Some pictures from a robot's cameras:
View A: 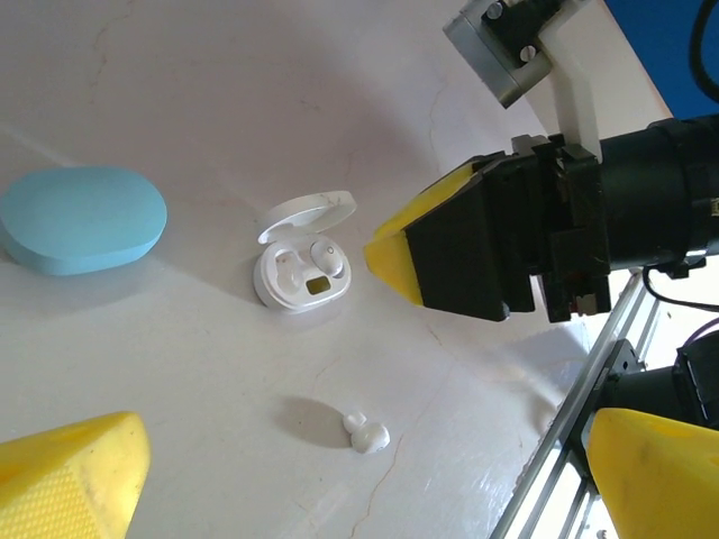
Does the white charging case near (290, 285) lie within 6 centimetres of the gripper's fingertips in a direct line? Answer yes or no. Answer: No
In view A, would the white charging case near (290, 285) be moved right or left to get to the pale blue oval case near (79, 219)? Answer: left
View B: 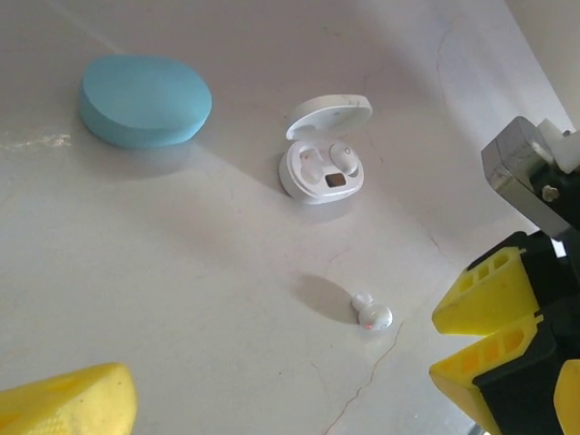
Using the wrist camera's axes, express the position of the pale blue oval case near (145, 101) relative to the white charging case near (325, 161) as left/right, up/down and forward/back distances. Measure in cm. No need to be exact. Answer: left 8, then up 2, then back 7
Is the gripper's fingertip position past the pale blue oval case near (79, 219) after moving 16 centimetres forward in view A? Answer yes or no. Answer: Yes
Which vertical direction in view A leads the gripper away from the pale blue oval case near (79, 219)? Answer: down
